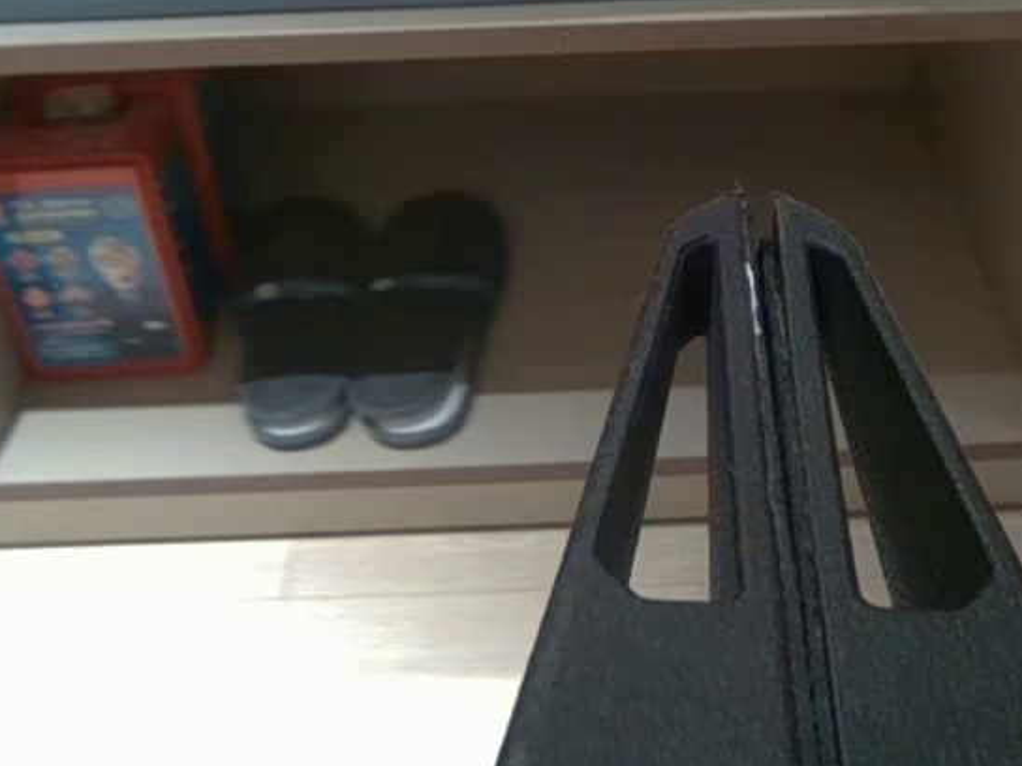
Can I get the width of the slipper at (440, 260) (metres)? Number only.

0.095

